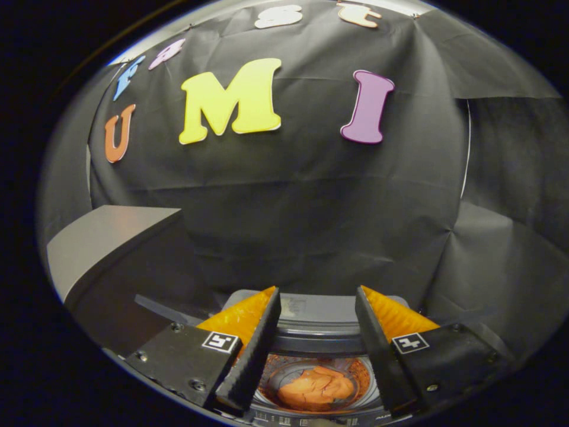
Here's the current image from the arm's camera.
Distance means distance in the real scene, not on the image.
the spot at x=278, y=147 ↔ the spot at x=215, y=111 distance: 0.259 meters
further back: the spot at x=215, y=111 or the spot at x=189, y=158: the spot at x=189, y=158
camera depth of the spot at x=193, y=191: 0.645 meters
farther one between the spot at x=292, y=206 and the spot at x=278, y=147: the spot at x=292, y=206
depth at the spot at x=413, y=162: 0.492 meters
the spot at x=292, y=206 distance from the spot at x=383, y=136: 0.408 meters
